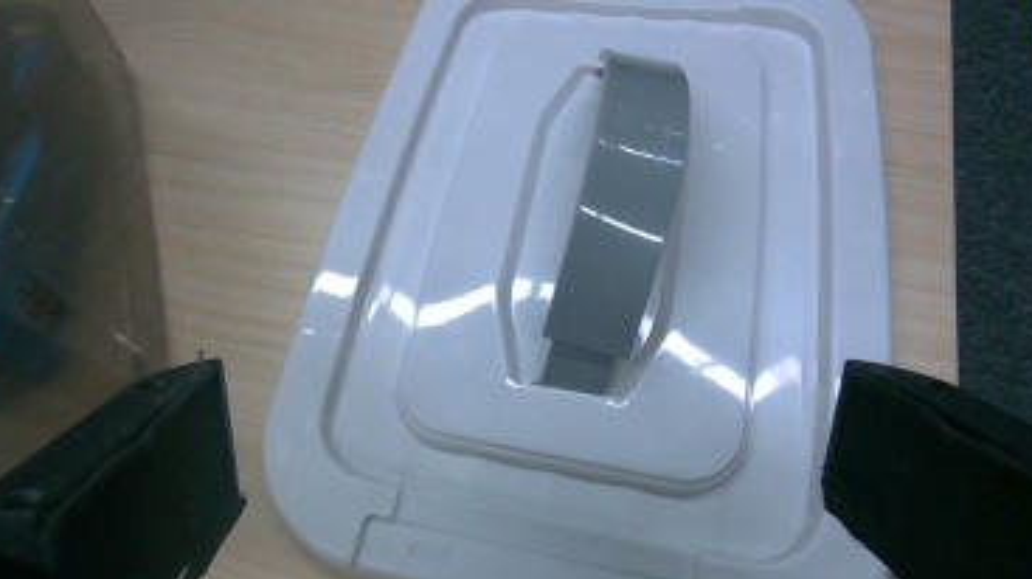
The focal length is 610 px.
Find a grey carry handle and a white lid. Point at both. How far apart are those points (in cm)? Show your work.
Grey carry handle: at (625, 206), depth ≈ 15.9 cm
White lid: at (614, 515), depth ≈ 16.2 cm
Gap in the image plane ≈ 8.2 cm
Depth gap = 16.2 - 15.9 = 0.3 cm
Total distance = √(gap in the image plane² + depth gap²) = √(8.2² + 0.3²) = 8.2 cm
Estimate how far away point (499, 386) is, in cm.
17.5
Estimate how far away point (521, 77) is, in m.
0.231
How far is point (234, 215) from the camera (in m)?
0.224
